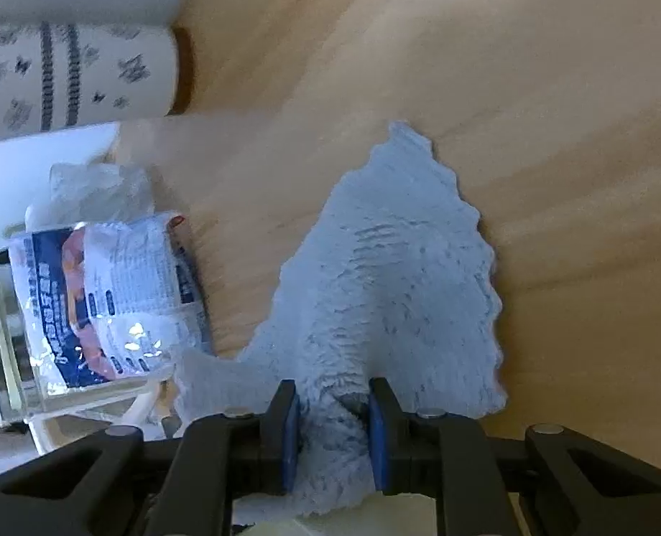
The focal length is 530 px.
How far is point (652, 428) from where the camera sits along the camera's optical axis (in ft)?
0.410

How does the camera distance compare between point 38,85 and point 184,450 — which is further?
point 38,85

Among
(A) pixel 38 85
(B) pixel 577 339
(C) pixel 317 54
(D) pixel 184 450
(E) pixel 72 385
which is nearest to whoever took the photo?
(D) pixel 184 450

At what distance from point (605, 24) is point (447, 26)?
0.189 feet

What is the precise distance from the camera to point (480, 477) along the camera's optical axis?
7.4 cm

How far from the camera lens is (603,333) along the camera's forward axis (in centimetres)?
13.6

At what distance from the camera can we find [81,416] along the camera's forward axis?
1.579 ft

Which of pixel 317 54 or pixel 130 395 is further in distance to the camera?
pixel 130 395

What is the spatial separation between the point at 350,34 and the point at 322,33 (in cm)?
2.0

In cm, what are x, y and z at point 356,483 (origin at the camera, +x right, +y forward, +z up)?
(0.6, 12.2, -5.2)

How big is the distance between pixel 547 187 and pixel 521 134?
18mm

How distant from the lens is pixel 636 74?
11.4 cm

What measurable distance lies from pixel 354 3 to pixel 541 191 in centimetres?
11.0

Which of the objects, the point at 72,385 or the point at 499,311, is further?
the point at 72,385

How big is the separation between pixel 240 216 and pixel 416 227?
0.580 ft

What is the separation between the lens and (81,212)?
1.314ft

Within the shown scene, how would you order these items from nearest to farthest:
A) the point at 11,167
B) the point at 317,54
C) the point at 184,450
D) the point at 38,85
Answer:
the point at 184,450, the point at 317,54, the point at 38,85, the point at 11,167

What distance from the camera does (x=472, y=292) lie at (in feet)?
0.490

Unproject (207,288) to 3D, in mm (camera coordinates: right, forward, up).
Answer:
(-88, 379, -14)

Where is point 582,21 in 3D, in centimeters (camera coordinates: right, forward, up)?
(6.7, 12.2, 6.7)

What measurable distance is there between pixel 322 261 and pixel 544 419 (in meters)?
0.087

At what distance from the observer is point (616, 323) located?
0.132 meters

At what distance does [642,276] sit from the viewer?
123mm
